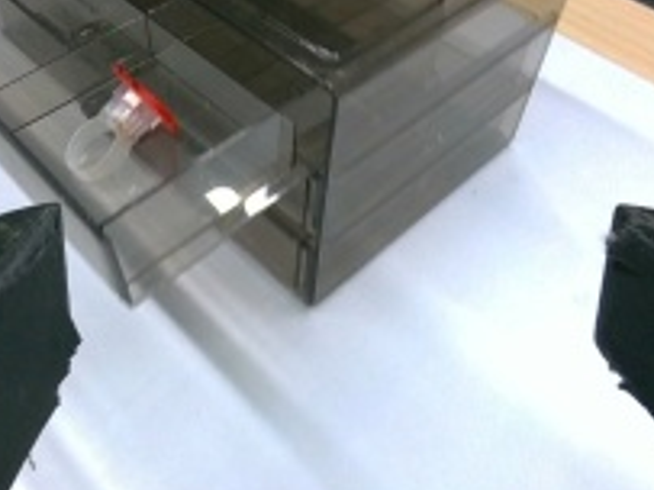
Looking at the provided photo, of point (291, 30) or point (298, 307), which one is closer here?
point (291, 30)

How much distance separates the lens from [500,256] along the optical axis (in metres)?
0.29

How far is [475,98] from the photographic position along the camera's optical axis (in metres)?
0.26

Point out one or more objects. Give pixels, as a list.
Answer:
- red cap (127, 120)

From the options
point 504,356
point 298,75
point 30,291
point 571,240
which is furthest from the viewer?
point 571,240

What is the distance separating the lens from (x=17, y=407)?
0.08 metres

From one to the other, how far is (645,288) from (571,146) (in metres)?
0.26

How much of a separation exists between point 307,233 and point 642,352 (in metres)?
0.15

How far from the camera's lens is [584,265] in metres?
0.29

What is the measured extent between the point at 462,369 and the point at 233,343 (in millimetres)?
81

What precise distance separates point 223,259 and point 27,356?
0.20 m

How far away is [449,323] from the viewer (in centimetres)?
26.4

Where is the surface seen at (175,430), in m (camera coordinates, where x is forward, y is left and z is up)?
(0.231, 0.050, -0.061)

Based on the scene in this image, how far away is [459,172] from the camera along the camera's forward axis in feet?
0.97

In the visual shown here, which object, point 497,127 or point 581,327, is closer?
point 581,327

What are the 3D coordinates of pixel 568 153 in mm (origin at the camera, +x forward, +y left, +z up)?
(325, -109, 42)

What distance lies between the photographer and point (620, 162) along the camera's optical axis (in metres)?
0.32

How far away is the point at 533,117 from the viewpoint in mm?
339
